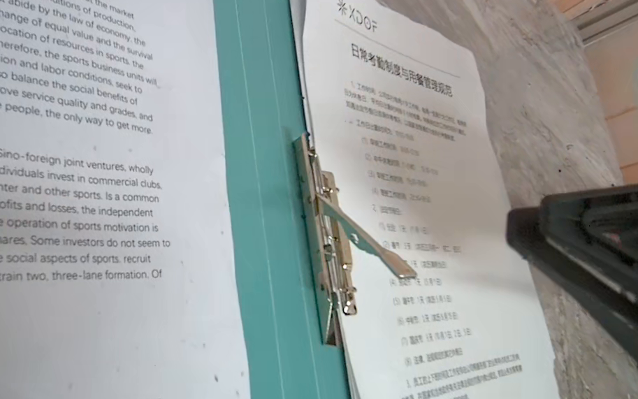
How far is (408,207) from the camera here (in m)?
0.304

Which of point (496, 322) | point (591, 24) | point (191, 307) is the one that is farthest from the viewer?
point (591, 24)

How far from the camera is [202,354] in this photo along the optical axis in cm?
17.2

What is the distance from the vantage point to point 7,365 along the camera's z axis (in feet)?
0.397

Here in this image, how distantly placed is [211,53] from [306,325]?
0.127m

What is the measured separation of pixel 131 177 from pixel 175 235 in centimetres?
2.7

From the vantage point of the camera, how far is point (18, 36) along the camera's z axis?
0.150m

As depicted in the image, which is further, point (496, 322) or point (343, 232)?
point (496, 322)

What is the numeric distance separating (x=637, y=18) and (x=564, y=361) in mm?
581

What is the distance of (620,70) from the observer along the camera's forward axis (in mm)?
805

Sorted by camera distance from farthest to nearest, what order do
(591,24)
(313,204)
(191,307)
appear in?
(591,24)
(313,204)
(191,307)

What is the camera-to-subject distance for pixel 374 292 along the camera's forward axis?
0.835 feet

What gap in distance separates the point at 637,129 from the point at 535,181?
39.2 centimetres

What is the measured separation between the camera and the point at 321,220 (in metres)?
0.233

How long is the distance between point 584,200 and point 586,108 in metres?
0.557

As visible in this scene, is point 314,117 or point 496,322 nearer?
point 314,117

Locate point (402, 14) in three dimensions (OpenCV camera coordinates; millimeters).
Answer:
(58, -131, 382)

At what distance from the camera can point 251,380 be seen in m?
0.186

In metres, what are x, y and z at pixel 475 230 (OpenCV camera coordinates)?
(0.104, 0.021, 0.362)

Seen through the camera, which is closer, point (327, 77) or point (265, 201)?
point (265, 201)

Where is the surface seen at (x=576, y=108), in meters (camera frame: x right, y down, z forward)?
(0.299, -0.102, 0.654)

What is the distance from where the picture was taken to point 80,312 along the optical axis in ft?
0.464

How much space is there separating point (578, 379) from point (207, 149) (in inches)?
14.79
